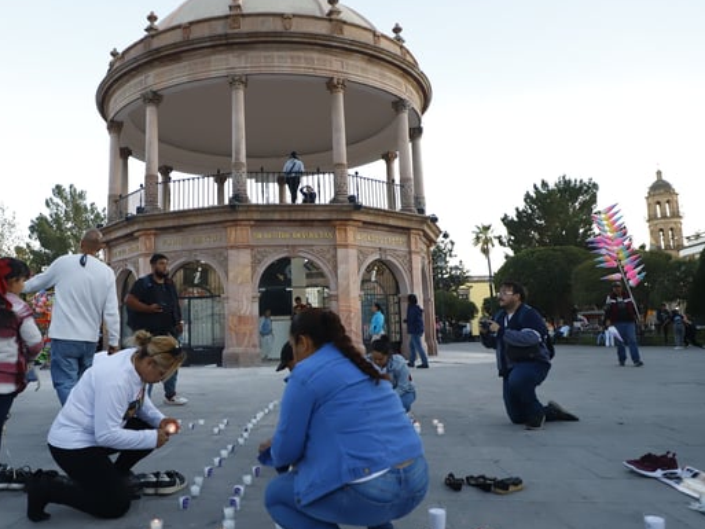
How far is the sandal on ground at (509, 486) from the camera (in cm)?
391.3
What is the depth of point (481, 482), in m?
4.027
